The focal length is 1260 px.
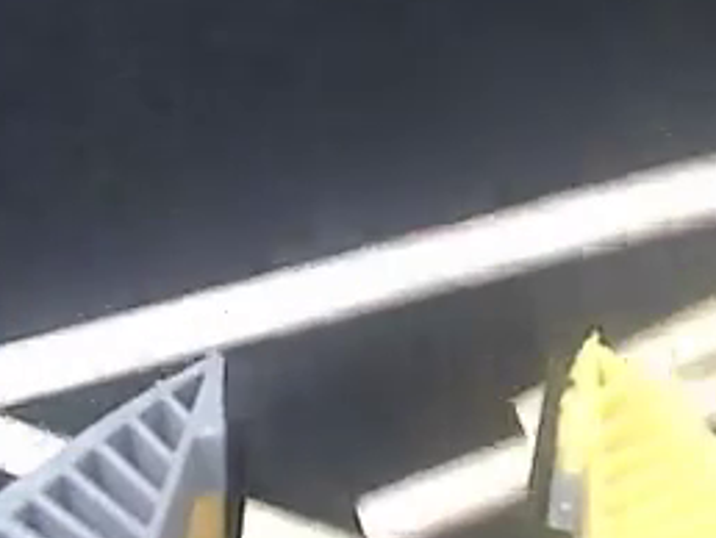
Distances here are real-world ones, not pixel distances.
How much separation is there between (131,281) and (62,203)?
0.014 metres

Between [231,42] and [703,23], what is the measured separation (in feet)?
0.213

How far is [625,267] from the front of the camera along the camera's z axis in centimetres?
16.9

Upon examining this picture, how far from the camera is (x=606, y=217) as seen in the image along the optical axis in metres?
0.170

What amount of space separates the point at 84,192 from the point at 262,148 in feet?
0.081

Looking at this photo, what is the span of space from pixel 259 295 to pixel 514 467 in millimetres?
41

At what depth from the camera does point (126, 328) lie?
0.558 feet

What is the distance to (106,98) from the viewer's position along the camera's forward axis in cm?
17.2

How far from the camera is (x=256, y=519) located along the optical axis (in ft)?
0.550

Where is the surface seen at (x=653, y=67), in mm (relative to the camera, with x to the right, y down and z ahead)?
(40, -28, 171)

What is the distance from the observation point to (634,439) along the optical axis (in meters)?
0.118

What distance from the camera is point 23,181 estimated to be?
0.172 metres

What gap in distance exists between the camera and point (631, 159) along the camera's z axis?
170mm

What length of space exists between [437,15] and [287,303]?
45 mm

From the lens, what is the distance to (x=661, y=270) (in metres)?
0.169

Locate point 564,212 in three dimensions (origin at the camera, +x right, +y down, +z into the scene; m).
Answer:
(0.028, -0.008, 0.170)

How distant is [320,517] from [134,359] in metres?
0.032

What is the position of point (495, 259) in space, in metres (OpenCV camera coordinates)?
(0.019, -0.001, 0.170)
